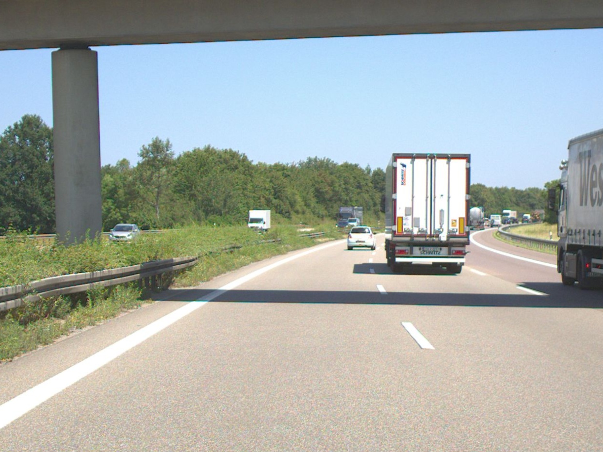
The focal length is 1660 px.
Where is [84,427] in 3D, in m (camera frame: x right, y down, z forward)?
(-1.63, 1.50, 12.48)

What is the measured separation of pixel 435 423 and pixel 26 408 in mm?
3465

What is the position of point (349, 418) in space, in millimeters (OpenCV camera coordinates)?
(378, 1523, 13240)

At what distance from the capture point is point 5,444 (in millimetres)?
11462

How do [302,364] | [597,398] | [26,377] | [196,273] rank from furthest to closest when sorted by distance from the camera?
1. [196,273]
2. [302,364]
3. [26,377]
4. [597,398]

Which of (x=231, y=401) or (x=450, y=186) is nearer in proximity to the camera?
(x=231, y=401)

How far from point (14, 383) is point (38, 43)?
71.8 ft

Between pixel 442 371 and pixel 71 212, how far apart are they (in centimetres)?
1968

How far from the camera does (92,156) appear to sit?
118 feet

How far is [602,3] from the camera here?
110ft

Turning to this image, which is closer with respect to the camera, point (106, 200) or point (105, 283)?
point (105, 283)

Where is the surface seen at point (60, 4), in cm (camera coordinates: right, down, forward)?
(-511, -467, 3537)

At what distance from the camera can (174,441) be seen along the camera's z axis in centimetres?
1172

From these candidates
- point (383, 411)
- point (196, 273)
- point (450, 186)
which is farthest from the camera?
point (450, 186)

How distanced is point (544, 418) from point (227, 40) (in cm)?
2449

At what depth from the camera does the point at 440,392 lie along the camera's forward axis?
50.5ft

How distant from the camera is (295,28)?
34.7 metres

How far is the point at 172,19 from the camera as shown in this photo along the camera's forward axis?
115 ft

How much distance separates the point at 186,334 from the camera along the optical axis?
23.4 metres

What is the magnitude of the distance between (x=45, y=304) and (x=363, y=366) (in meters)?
7.09

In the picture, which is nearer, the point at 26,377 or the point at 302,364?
the point at 26,377

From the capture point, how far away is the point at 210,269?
1863 inches

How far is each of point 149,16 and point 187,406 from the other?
22.0 meters
